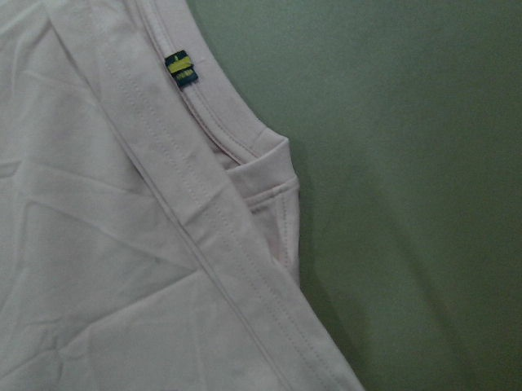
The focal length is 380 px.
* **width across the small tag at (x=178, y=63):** 1 cm
